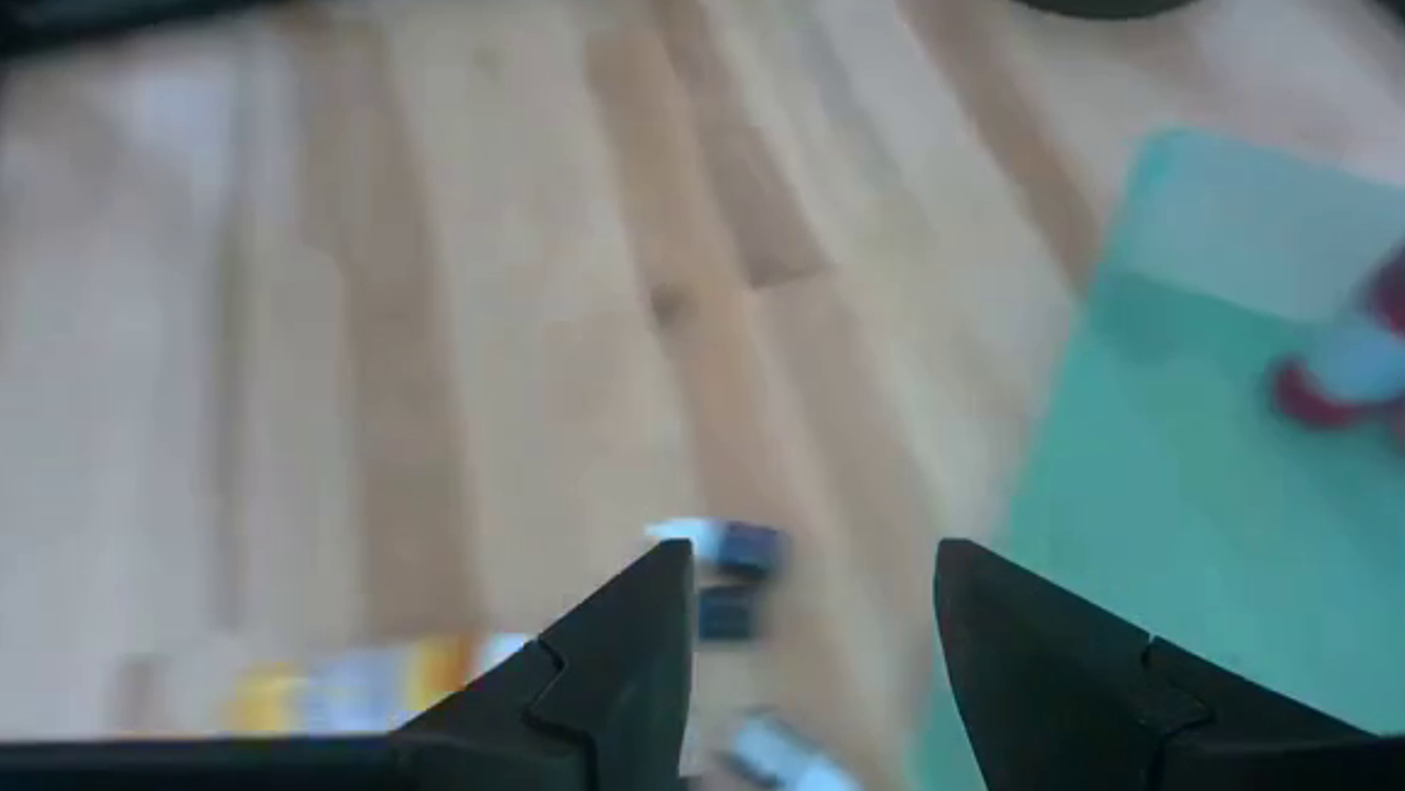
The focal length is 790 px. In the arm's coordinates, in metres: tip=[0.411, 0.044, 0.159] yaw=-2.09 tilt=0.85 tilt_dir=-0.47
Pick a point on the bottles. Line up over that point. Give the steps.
Bottles: at (1396, 344)
Going straight down, the gripper lands at: (801, 731)
Offset right in the image ≈ 0.194 m
Offset up in the image ≈ 0.108 m
Image right, in the arm's axes = (cos(yaw), sin(yaw)) = (cos(-2.09), sin(-2.09)) = (-0.496, -0.868)
Image up, in the arm's axes = (-sin(yaw), cos(yaw)) = (0.868, -0.496)
Move = offset right × image right + offset up × image up = 0.194 × (-0.496, -0.868) + 0.108 × (0.868, -0.496) = (-0.002, -0.222) m
Target = tip + move = (0.411, 0.044) + (-0.002, -0.222) = (0.409, -0.178) m
Length of the move = √((-0.002)² + (-0.222)²) = 0.222 m
Lined up to begin with (within 0.02 m)? 0.222 ≥ 0.02, so no
